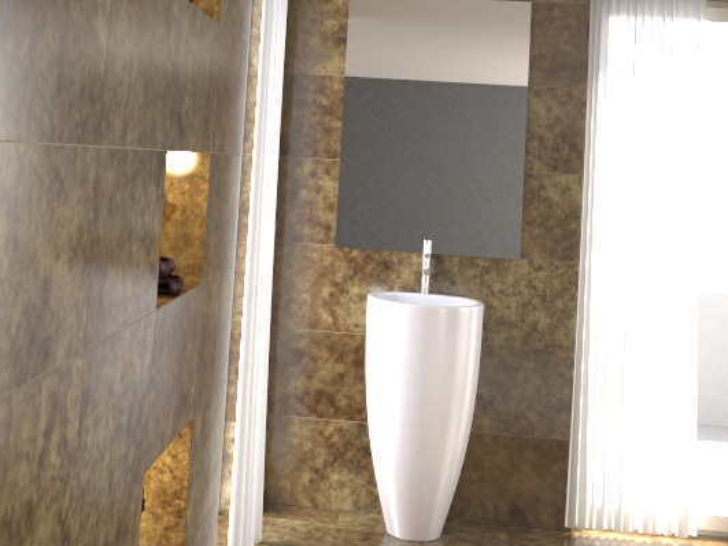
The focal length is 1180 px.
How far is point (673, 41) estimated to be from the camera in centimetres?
491

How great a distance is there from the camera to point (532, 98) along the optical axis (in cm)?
496

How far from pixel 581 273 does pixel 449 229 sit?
0.56m

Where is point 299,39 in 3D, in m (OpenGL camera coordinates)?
(-0.27, 0.99, -4.98)

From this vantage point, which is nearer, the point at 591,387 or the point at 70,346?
the point at 70,346

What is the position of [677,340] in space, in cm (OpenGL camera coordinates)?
(127, -26, -502)

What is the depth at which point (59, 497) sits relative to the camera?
2044 millimetres

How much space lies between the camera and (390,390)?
15.4ft

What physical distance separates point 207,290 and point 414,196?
5.87 ft

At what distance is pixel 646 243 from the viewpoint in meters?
5.00

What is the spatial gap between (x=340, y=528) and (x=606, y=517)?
107cm

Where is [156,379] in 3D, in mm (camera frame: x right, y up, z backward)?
(-473, -236, -2772)

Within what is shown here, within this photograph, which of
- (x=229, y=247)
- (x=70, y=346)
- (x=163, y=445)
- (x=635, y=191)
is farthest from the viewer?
(x=635, y=191)

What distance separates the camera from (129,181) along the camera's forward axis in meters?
2.32

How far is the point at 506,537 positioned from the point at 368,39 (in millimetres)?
2060

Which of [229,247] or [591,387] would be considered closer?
[229,247]

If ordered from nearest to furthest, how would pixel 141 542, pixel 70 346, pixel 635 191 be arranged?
1. pixel 70 346
2. pixel 141 542
3. pixel 635 191

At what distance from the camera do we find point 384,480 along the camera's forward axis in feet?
15.7

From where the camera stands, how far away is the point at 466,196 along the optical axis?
4998 millimetres

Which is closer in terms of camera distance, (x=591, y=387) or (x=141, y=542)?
(x=141, y=542)

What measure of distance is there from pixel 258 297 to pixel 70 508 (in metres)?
2.03

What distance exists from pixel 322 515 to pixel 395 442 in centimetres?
55

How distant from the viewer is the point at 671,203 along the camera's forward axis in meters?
4.95
